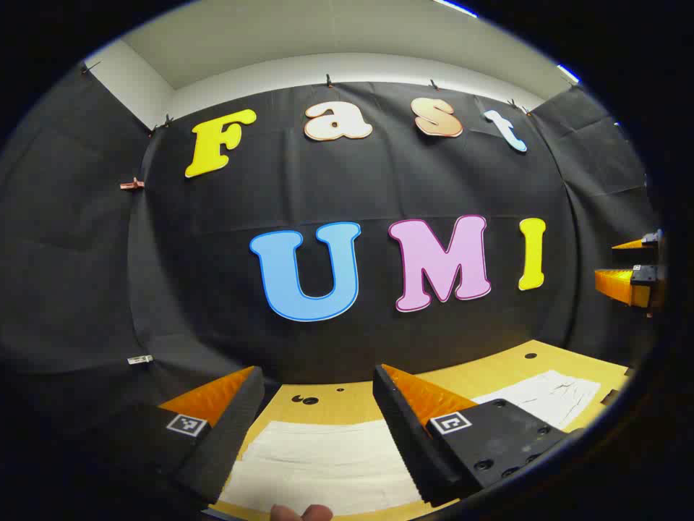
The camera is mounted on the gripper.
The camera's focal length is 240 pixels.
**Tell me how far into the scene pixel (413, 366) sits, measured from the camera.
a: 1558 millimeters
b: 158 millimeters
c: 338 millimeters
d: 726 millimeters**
d

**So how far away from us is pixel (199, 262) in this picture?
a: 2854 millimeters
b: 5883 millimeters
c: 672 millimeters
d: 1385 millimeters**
c

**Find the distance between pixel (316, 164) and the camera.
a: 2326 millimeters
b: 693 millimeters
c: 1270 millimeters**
b

